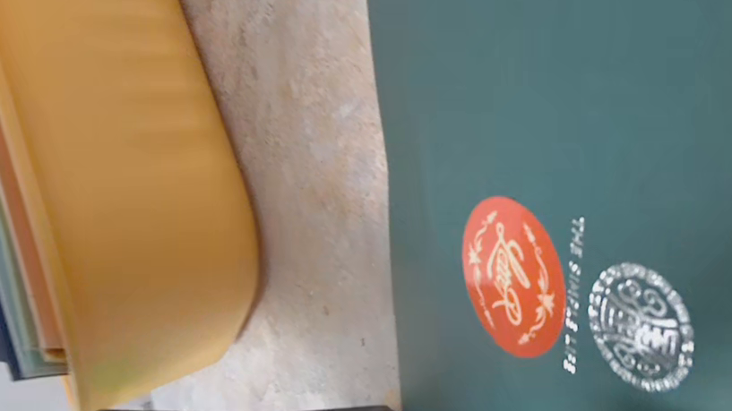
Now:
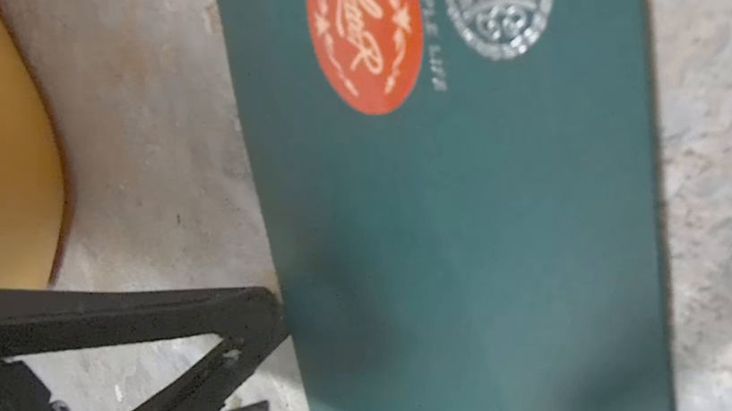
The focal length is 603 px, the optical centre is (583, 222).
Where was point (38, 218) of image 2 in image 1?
[234, 292]
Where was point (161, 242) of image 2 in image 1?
[343, 353]
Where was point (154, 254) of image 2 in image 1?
[334, 360]
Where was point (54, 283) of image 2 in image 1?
[238, 341]
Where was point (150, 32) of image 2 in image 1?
[358, 180]
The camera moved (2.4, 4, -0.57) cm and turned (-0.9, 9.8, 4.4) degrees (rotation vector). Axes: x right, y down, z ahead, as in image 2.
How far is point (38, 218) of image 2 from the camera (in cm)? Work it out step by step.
Same point in image 1: (234, 292)
Lens distortion: small
With the camera's turn undone = (234, 292) rotated by (0.9, -9.8, -4.4) degrees = (88, 325)
Parallax in y = 325 - 218 = 107 px
Pixels from centre = 325 - 222 = 103 px
Depth = (focal length × move down - pixels from centre × move ahead) / parallax = (603 × 4 - 103 × (-0.57)) / 107 = (2412 - (-58.71)) / 107 = 2470.71 / 107 = 23.1 cm
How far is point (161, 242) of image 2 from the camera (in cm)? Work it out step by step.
Same point in image 1: (343, 353)
Lens distortion: small, but non-square pixels can throw off triangulation
Estimated depth ≈ 19.4 cm
